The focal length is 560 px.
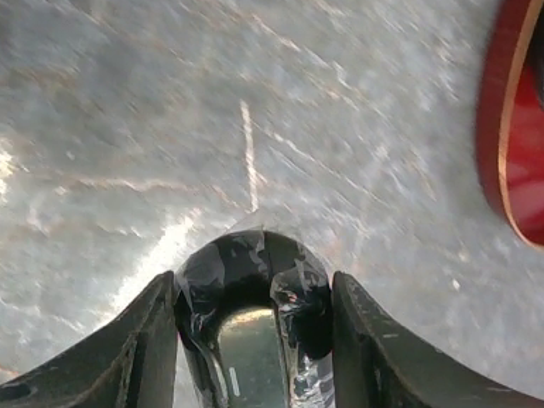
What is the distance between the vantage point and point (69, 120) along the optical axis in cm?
20.5

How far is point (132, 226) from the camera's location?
0.237m

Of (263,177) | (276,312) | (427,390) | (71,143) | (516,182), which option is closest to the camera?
(427,390)

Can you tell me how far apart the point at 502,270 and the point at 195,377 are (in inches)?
15.18

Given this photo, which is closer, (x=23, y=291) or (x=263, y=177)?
(x=23, y=291)

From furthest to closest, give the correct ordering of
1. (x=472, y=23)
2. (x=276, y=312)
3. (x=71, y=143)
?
(x=472, y=23) → (x=71, y=143) → (x=276, y=312)

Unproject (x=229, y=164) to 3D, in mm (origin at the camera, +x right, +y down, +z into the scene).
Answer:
(-20, -18, 256)

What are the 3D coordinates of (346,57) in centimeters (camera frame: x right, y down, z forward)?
(3.7, -7.2, 27.4)

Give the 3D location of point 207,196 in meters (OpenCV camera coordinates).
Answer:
(-0.030, -0.003, 0.255)

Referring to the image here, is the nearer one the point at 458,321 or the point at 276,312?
the point at 276,312

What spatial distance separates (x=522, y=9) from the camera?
312mm

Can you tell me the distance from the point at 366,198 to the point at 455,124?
0.080 metres

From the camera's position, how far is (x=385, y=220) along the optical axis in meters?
0.341

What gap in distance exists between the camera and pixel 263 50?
244mm

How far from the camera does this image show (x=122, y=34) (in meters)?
0.205

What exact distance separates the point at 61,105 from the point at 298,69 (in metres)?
0.110

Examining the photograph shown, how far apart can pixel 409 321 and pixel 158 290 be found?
0.310 meters

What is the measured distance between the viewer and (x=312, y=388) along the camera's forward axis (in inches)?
5.53

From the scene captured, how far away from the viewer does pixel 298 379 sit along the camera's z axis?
0.138 m

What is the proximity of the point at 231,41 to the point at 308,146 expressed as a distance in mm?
71

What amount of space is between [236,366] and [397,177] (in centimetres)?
22.3

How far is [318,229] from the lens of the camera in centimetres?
30.8

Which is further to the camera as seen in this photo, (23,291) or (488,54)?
(488,54)
